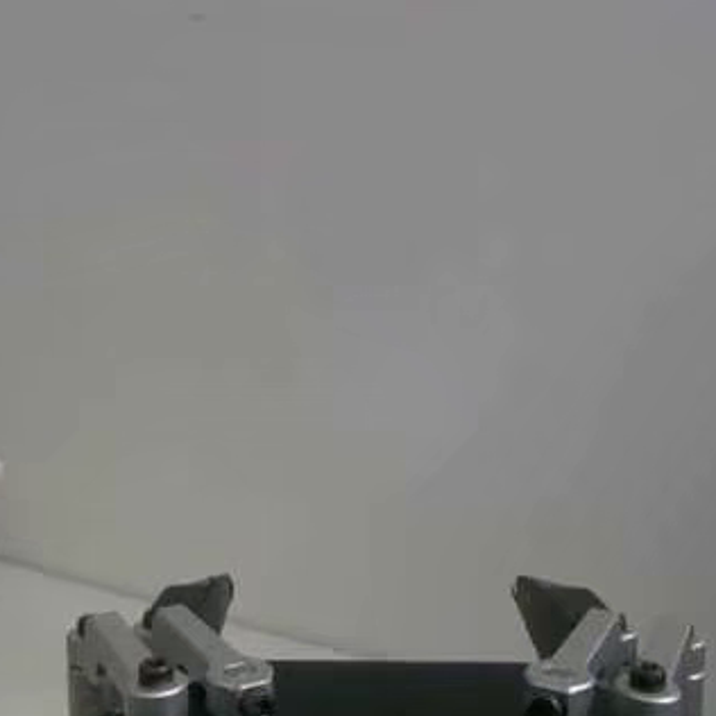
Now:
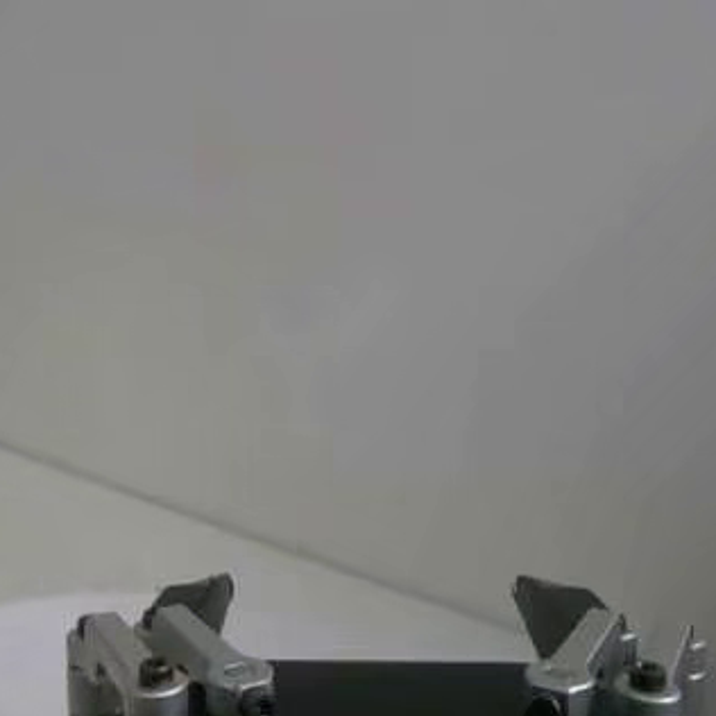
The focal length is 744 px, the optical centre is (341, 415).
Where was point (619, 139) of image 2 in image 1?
[644, 223]
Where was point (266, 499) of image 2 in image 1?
[335, 604]
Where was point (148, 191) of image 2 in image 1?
[188, 319]
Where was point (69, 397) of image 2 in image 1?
[131, 523]
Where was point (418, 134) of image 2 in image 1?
[445, 239]
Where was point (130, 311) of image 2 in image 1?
[182, 435]
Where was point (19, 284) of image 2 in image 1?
[72, 420]
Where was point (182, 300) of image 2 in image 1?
[232, 419]
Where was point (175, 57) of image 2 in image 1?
[202, 191]
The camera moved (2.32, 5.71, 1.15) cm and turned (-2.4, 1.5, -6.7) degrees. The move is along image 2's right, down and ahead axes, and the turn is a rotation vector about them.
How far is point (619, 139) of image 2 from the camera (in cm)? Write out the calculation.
Match in image 1: (644, 223)
Lens distortion: small
Corrected for the turn = (644, 223) rotated by (2.4, -1.5, 6.7) degrees = (647, 227)
Parallax in y = 227 - 139 = 88 px
Pixels from centre = 227 - 415 = -188 px
Depth = (focal length · move down - pixels from centre · move ahead) / parallax = (744 · 5.71 - (-188) · 1.15) / 88 = (4248.24 - (-216.2)) / 88 = 4464.44 / 88 = 50.7 cm
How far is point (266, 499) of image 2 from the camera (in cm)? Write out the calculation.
Match in image 1: (335, 604)
Lens distortion: small
Corrected for the turn = (335, 604) rotated by (2.4, -1.5, 6.7) degrees = (296, 568)
Parallax in y = 568 - 499 = 69 px
Pixels from centre = 568 - 415 = 153 px
Depth = (focal length · move down - pixels from centre · move ahead) / parallax = (744 · 5.71 - 153 · 1.15) / 69 = (4248.24 - 175.95) / 69 = 4072.29 / 69 = 59.0 cm
